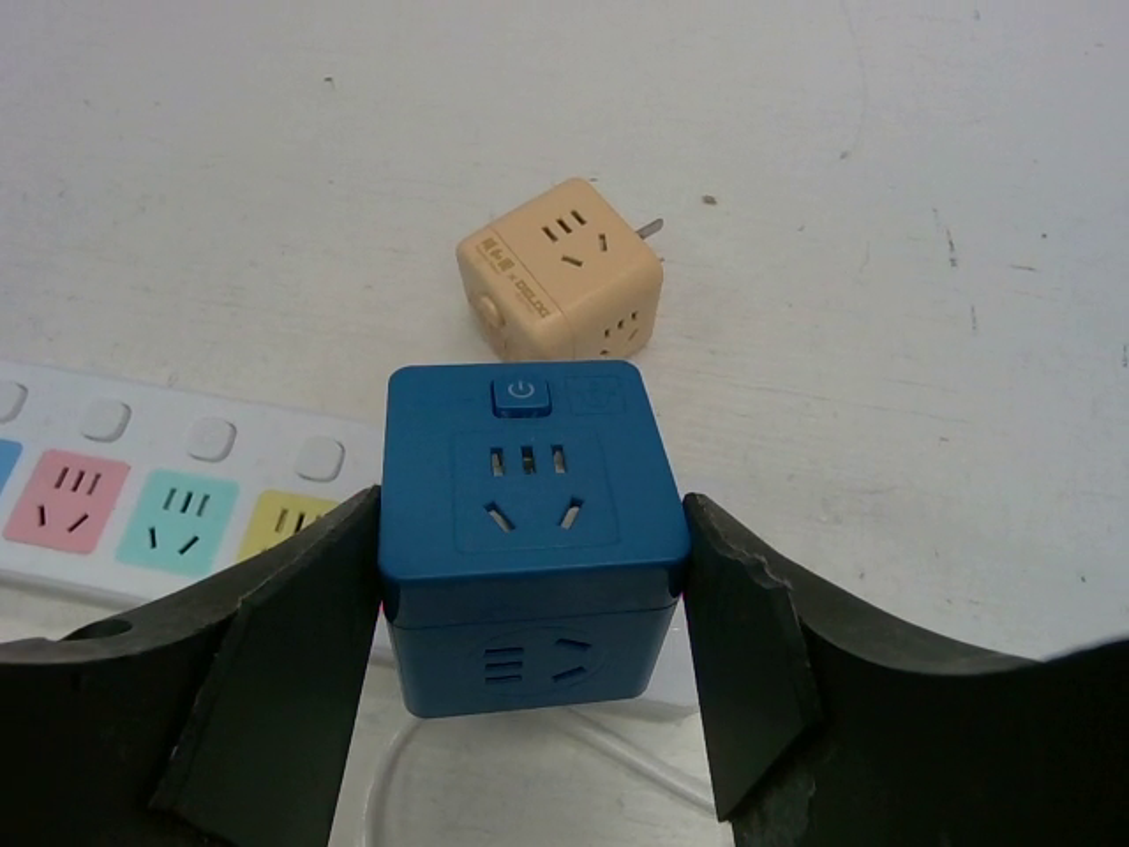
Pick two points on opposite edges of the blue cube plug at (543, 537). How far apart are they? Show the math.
Actual size ≈ 5.7 cm
Edge pixels: (379, 542), (689, 533)
Size in the image = √((689 − 379)² + (542 − 533)²) = 310 px
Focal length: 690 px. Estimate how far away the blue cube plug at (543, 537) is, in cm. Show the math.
Depth = focal length × actual size ÷ size in the image = 690 × 5.7 ÷ 310 = 12.7 cm
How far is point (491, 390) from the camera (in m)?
0.153
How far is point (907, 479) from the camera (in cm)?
27.2
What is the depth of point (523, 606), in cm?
13.0
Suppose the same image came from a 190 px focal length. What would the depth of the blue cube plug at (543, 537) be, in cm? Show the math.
Depth = focal length × actual size ÷ size in the image = 190 × 5.7 ÷ 310 = 3.5 cm
